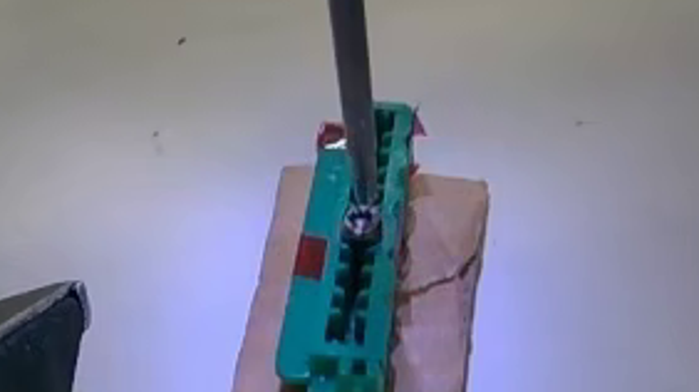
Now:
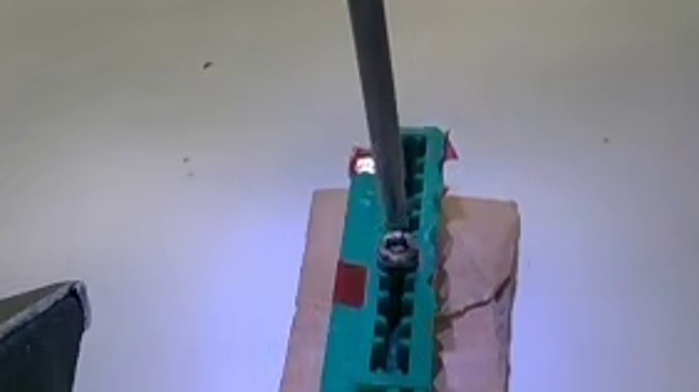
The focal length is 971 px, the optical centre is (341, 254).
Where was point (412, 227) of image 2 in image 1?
[378, 200]
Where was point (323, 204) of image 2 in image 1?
[290, 180]
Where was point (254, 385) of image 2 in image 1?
[213, 359]
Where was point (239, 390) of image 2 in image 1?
[197, 364]
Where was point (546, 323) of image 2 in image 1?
[509, 303]
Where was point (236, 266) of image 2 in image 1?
[201, 241]
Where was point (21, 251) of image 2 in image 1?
out of view
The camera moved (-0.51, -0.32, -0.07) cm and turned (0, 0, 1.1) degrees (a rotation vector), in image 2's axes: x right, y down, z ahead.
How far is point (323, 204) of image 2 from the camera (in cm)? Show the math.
Same point in image 1: (290, 180)
Lens distortion: small
Corrected for the turn = (290, 180) rotated by (0, 0, -1.1) degrees = (289, 181)
Disparity in x = 289 - 323 = -34 px
Pixels from centre = 289 - 341 = -52 px
Depth = (focal length * move right - pixels from centre * move ahead) / disparity = (971 * (-0.51) - (-52) * (-0.07)) / (-34) = (-495.21 - 3.64) / (-34) = -498.85 / (-34) = 14.7 cm
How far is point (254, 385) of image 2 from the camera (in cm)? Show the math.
Same point in image 1: (213, 359)
Lens distortion: small
Corrected for the turn = (213, 359) rotated by (0, 0, -1.1) degrees = (215, 361)
Disparity in x = 215 - 254 = -39 px
Pixels from centre = 215 - 341 = -126 px
Depth = (focal length * move right - pixels from centre * move ahead) / disparity = (971 * (-0.51) - (-126) * (-0.07)) / (-39) = (-495.21 - 8.82) / (-39) = -504.03 / (-39) = 12.9 cm
